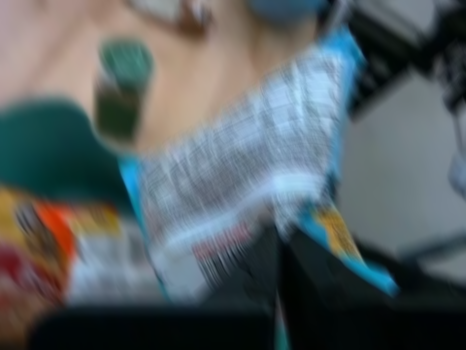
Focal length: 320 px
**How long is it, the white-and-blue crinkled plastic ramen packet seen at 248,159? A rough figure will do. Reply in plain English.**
Probably 4 in.

